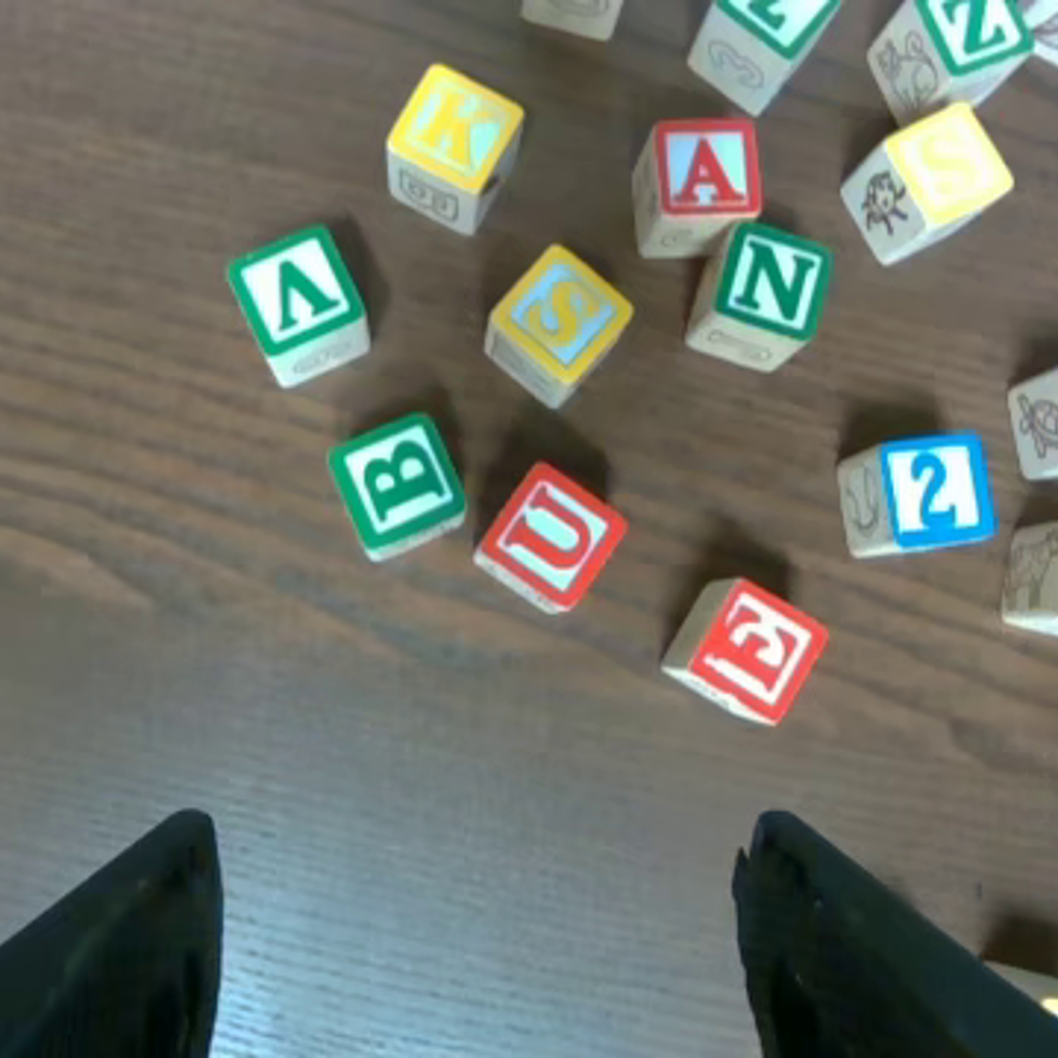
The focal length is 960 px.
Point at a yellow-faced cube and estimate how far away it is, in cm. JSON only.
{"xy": [454, 142], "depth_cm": 26.7}
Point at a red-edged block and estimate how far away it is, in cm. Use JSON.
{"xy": [559, 530], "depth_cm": 25.6}
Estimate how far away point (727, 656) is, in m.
0.26
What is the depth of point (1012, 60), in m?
0.28
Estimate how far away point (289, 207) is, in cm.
29.4
